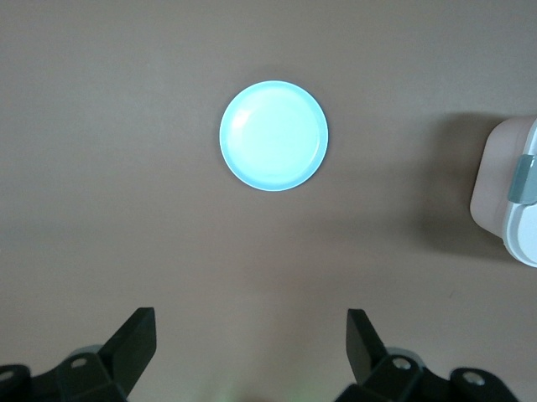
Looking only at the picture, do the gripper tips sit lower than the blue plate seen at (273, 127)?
yes

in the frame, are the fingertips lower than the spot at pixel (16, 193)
yes

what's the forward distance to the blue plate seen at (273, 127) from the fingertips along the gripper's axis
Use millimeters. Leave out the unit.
416

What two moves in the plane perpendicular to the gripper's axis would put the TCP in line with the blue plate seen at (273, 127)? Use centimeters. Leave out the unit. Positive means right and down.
[1.3, -16.0]

